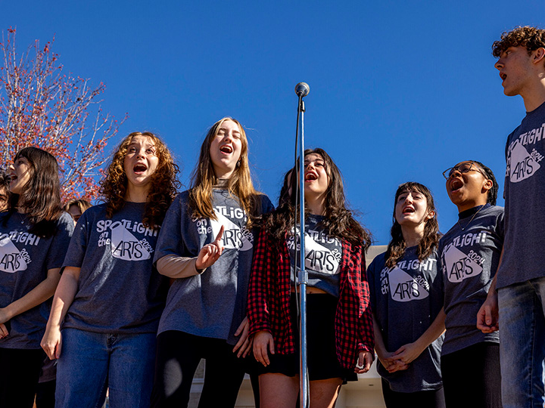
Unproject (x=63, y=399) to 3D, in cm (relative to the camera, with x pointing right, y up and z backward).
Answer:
(-102, -95, -297)

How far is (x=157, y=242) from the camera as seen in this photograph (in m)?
3.18

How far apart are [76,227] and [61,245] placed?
1.05 ft

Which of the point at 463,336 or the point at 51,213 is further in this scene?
the point at 51,213

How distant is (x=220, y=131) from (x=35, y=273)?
1371mm

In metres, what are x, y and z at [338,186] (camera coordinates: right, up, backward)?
(0.39, 0.10, -3.52)

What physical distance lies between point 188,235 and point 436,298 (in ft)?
4.97

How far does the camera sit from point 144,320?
10.2ft

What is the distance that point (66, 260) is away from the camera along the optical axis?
10.9 feet

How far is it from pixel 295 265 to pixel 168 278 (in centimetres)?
77

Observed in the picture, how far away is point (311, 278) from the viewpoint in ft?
10.3

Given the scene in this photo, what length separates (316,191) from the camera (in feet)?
11.4

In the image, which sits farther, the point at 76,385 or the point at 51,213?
the point at 51,213

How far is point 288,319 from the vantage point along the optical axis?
3.05 m

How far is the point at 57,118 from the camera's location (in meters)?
11.1

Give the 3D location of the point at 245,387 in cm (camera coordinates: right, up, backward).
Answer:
(-29, -196, -646)

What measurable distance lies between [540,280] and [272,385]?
1.33 meters

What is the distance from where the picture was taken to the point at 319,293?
10.2 feet

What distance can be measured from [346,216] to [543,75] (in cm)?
123

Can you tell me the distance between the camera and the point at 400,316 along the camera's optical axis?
3.58 m
